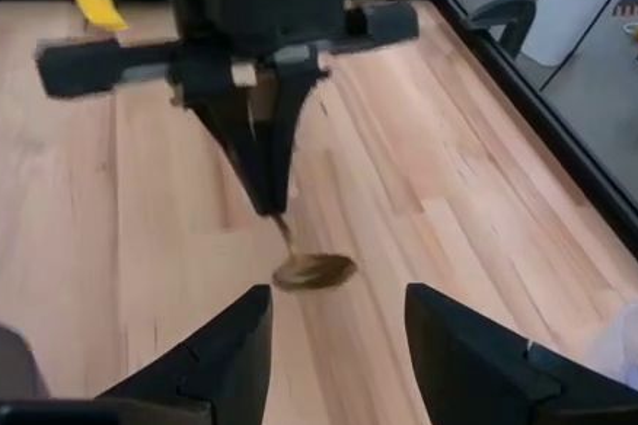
Operator: Along the tool's pointing axis, how far past the tip is the gold spoon? [millimeters]
Robot: 101 mm.
Operator: Lateral shift needed to align the end effector with the gold spoon? [millimeters]
Robot: 7 mm to the left.
